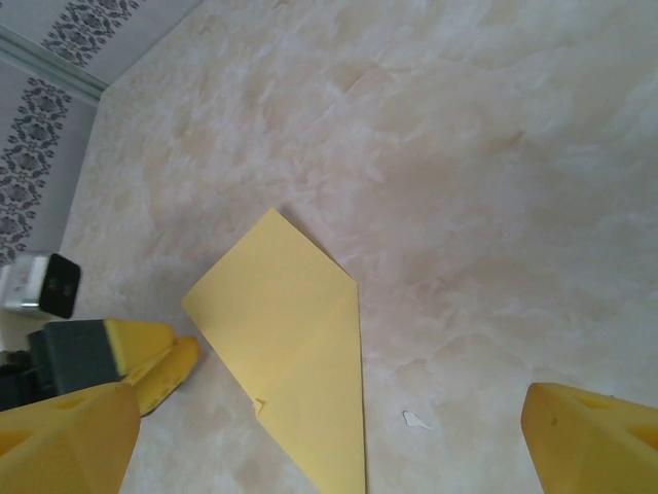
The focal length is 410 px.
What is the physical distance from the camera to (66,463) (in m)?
0.070

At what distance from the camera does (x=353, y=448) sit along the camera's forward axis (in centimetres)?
22.2

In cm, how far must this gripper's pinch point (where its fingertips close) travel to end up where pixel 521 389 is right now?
12.2

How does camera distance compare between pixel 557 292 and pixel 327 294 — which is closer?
pixel 557 292

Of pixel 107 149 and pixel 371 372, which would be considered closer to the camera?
pixel 371 372

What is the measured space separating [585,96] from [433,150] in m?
0.080

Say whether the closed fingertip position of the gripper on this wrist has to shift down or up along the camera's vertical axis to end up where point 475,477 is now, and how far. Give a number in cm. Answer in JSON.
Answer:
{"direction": "down", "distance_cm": 6.6}

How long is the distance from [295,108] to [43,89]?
0.656 metres

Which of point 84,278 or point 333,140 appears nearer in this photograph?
point 333,140

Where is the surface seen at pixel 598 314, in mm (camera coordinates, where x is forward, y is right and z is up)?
(166, 112, -26)

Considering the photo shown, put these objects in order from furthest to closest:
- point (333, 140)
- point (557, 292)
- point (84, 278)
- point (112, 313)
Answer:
point (84, 278)
point (112, 313)
point (333, 140)
point (557, 292)

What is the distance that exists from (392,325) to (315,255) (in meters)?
0.075

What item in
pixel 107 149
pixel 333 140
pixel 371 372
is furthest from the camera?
pixel 107 149

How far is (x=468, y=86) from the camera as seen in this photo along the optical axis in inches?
9.34

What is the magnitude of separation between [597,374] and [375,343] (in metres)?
0.108

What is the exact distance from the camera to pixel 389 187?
0.255 m

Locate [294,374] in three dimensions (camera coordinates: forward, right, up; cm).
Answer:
(25.2, -2.2, -7.6)

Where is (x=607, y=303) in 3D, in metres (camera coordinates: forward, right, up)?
(0.166, 0.115, -0.021)

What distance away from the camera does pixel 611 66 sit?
0.189 metres

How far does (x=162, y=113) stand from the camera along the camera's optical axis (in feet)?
1.745

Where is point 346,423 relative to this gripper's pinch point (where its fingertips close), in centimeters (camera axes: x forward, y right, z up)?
(13.4, 0.9, -6.2)

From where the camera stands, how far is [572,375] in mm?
167

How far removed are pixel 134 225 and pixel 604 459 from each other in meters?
0.521

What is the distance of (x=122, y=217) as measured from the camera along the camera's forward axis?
0.527 m

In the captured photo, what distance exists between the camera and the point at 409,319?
0.728ft

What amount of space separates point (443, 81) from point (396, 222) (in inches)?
3.67

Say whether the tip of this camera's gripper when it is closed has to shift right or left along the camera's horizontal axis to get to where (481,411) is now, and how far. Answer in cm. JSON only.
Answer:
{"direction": "right", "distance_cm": 7.0}
